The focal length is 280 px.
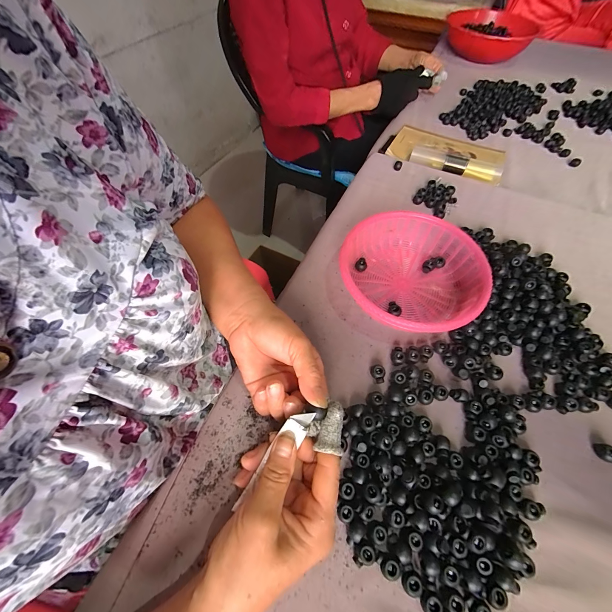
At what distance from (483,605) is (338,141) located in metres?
0.842

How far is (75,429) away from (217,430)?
130mm

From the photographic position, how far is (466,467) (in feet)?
0.824

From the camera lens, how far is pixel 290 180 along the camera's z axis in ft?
2.953

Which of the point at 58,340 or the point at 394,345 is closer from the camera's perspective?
the point at 58,340

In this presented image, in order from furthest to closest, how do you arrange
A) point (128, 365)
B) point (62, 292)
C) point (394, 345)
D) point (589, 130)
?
point (589, 130)
point (394, 345)
point (128, 365)
point (62, 292)

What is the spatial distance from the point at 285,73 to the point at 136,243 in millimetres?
610

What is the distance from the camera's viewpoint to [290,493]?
22.0cm

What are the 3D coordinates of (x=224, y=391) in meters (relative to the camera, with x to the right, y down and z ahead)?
(-0.087, 0.092, 0.296)

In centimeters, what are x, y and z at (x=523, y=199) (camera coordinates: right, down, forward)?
(35.7, -17.5, 45.2)

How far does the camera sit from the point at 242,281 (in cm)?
29.0

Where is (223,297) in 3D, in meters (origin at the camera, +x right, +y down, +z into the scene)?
(-0.085, -0.009, 0.283)

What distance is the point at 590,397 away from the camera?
28.9 cm

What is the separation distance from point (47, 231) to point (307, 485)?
0.246 metres

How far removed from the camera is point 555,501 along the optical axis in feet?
0.809

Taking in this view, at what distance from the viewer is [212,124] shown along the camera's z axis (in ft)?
4.677

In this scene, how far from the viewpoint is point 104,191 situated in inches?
7.27

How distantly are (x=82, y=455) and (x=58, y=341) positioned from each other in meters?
0.071

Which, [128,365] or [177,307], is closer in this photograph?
[128,365]

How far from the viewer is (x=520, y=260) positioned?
351 millimetres

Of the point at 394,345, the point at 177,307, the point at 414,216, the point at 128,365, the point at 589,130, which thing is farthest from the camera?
the point at 589,130

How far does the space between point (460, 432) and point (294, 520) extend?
0.183 meters

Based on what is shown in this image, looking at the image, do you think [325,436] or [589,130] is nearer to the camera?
[325,436]
